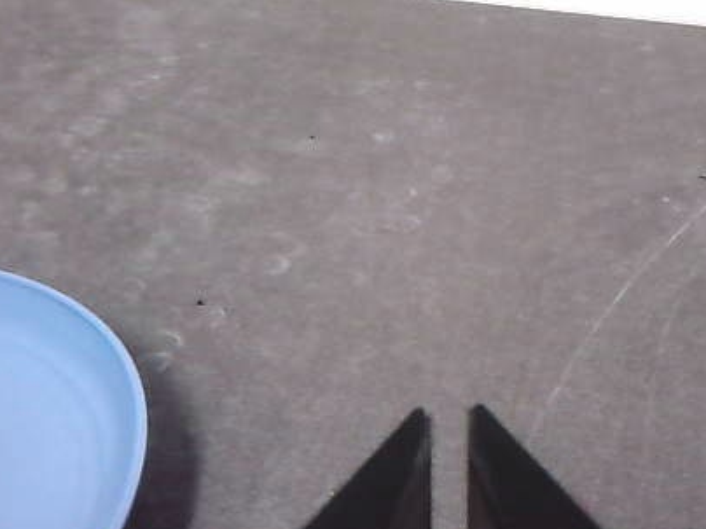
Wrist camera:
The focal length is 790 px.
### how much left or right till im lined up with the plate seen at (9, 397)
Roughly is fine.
15cm to the left

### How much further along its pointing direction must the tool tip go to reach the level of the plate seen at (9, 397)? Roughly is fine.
Approximately 13cm

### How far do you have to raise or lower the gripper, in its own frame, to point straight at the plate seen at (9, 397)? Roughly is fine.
7cm down

